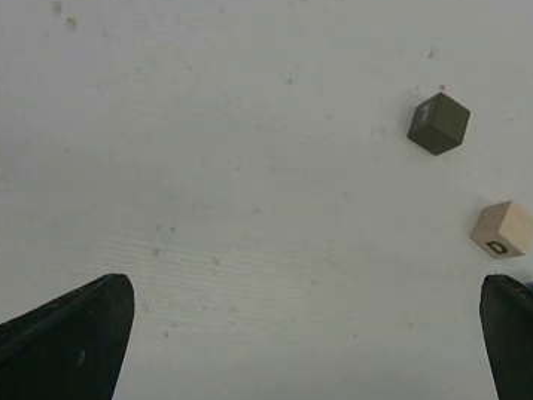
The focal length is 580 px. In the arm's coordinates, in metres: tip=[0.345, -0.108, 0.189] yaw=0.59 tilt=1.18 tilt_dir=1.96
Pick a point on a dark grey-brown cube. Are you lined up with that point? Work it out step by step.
Dark grey-brown cube: pixel (439, 119)
Where the gripper would land if it went straight down: (155, 356)
Offset right in the image ≈ 0.173 m
Offset up in the image ≈ 0.165 m
Image right, in the arm's axes = (cos(yaw), sin(yaw)) = (cos(0.59), sin(0.59)) = (0.831, 0.556)
Image up, in the arm's axes = (-sin(yaw), cos(yaw)) = (-0.556, 0.831)
Move = offset right × image right + offset up × image up = 0.173 × (0.831, 0.556) + 0.165 × (-0.556, 0.831) = (0.052, 0.233) m
New position = tip + move = (0.345, -0.108) + (0.052, 0.233) = (0.397, 0.125) m
Distance to move = √(0.052² + 0.233²) = 0.239 m
Lined up (within 0.02 m)? 0.239 ≥ 0.02, so no
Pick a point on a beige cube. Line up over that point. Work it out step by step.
Beige cube: pixel (503, 231)
Where the gripper would land if it went straight down: (155, 356)
Offset right in the image ≈ 0.228 m
Offset up in the image ≈ 0.091 m
Image right, in the arm's axes = (cos(yaw), sin(yaw)) = (cos(0.59), sin(0.59)) = (0.831, 0.556)
Image up, in the arm's axes = (-sin(yaw), cos(yaw)) = (-0.556, 0.831)
Move = offset right × image right + offset up × image up = 0.228 × (0.831, 0.556) + 0.091 × (-0.556, 0.831) = (0.139, 0.202) m
New position = tip + move = (0.345, -0.108) + (0.139, 0.202) = (0.484, 0.094) m
Distance to move = √(0.139² + 0.202²) = 0.245 m
Lined up already (within 0.02 m)? 0.245 ≥ 0.02, so no
